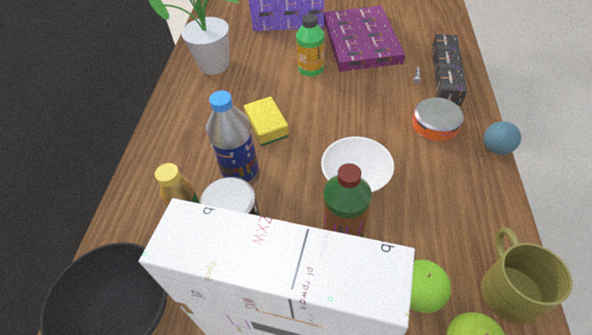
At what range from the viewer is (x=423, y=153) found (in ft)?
2.209

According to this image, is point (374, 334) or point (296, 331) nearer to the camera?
point (374, 334)

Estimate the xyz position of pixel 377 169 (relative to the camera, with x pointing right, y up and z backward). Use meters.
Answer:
(0.138, -0.004, -0.644)

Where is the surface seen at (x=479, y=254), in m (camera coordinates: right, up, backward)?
(0.268, -0.127, -0.554)

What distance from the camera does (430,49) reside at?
0.850 m

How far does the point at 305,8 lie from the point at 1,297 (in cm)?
90.7

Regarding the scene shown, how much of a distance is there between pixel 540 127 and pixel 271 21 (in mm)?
1477

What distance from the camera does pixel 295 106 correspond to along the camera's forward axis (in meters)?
0.762

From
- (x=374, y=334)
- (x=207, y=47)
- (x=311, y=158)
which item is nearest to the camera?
(x=374, y=334)

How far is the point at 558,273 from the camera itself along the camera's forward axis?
0.472 metres

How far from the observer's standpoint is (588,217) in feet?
4.838

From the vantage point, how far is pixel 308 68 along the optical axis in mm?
798

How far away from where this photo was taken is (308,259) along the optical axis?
0.259 meters

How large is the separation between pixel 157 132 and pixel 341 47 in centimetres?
42.7

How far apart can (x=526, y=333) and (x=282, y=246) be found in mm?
407

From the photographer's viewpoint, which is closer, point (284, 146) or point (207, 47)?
point (284, 146)

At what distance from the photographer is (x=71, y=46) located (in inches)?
38.05

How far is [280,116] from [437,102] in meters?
0.288

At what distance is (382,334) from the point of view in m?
0.254

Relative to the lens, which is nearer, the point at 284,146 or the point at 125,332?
the point at 125,332

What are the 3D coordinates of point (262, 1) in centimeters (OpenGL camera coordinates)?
(-7.7, 37.9, -87.0)

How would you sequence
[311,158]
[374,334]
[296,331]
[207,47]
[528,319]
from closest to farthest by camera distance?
[374,334]
[296,331]
[528,319]
[311,158]
[207,47]

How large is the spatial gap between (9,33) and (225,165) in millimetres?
582
